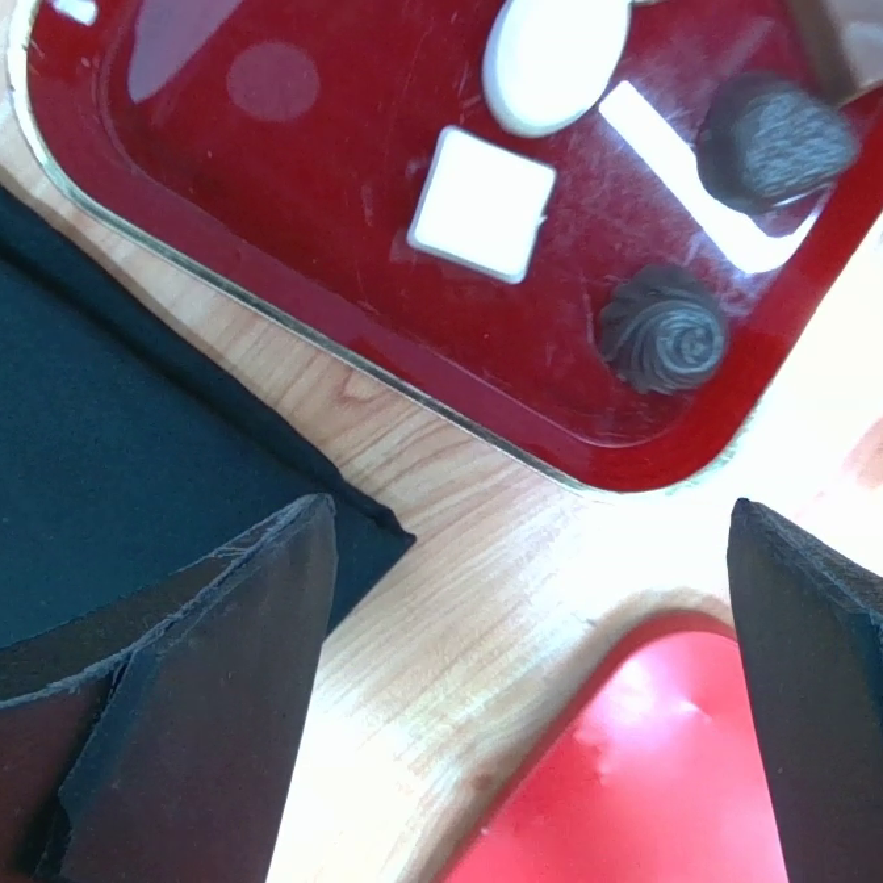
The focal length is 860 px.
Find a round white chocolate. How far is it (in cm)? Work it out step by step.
Position in the image: (560, 26)
Edges: (499, 16), (617, 63)
Span in the image = sqrt((617 - 499)**2 + (63 - 16)**2) = 127 px
Physical span ~ 2.6 cm
Distance = focal length * physical span / span in the image = 860 * 2.6 / 127 = 17.6 cm
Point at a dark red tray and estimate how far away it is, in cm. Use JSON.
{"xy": [256, 171], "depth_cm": 18.5}
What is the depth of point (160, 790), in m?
0.080
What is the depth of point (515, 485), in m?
0.209
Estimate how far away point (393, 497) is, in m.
0.206
